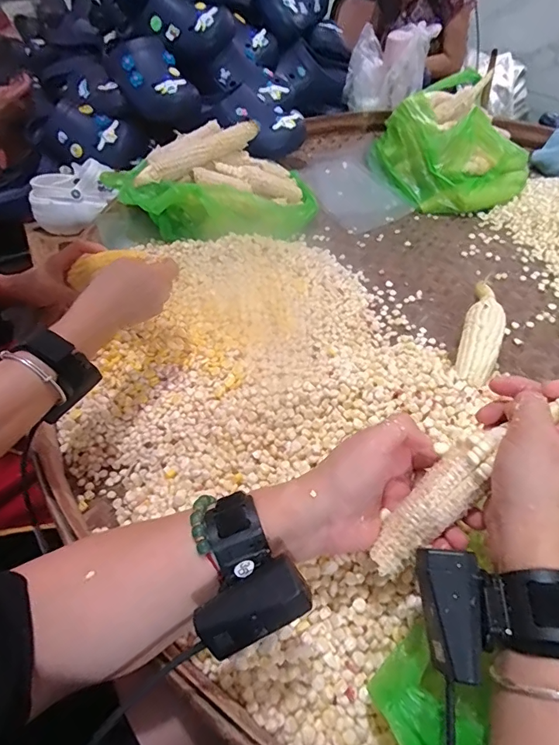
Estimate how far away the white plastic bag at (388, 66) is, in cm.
105.2
